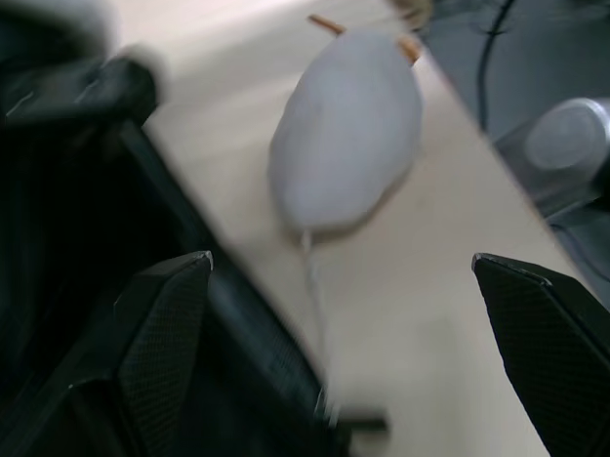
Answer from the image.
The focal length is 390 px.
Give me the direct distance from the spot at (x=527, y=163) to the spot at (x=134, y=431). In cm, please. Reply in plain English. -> About 38.0 centimeters, straight-line.
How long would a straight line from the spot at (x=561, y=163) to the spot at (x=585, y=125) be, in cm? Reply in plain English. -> Estimated: 3.5 centimeters.
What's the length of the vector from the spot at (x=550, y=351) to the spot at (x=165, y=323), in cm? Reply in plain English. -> They're about 7.2 centimeters apart.
